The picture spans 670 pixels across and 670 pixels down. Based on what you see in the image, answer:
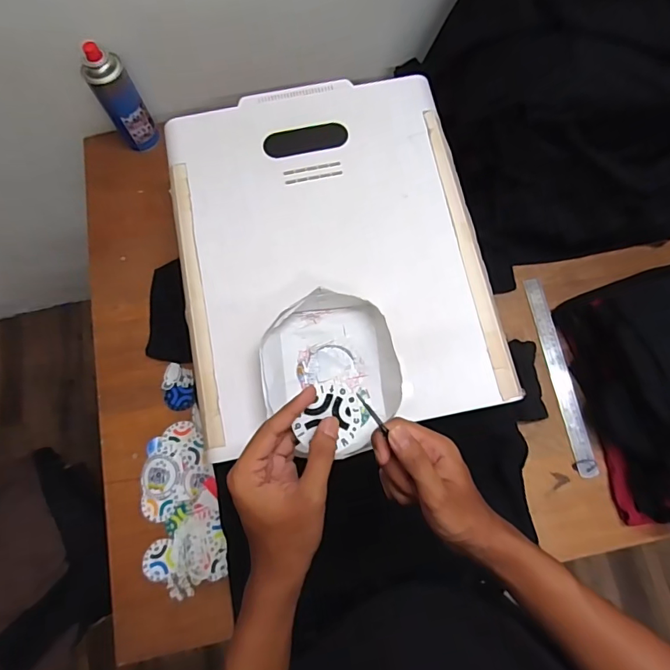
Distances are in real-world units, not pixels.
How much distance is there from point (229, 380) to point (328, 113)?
0.419m

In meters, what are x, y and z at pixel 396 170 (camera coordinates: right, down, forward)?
(0.087, -0.233, 0.648)

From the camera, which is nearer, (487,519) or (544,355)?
(487,519)

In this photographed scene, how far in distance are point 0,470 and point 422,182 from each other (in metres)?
1.577

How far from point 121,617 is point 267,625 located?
439 mm

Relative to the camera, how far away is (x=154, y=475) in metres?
0.696

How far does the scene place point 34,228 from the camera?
65.26 inches

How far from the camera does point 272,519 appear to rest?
0.345m

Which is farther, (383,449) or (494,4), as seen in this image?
(494,4)

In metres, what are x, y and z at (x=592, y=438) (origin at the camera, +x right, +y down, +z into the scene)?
(0.403, 0.162, 0.713)

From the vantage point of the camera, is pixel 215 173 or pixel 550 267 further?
pixel 550 267

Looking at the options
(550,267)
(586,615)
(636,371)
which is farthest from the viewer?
(550,267)

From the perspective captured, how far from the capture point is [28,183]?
1.645 m

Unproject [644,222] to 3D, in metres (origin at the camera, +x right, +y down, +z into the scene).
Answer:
(0.485, -0.176, 0.714)

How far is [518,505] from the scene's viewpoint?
65.9 centimetres

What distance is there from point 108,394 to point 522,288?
707mm

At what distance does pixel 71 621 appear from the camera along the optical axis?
2.748 ft

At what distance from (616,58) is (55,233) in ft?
5.873

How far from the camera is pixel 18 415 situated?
1538 millimetres

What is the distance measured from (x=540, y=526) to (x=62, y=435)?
4.821ft

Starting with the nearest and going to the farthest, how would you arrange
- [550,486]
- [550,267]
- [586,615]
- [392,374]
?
[586,615] → [392,374] → [550,486] → [550,267]

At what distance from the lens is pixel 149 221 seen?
844 millimetres

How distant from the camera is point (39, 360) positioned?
5.214 ft
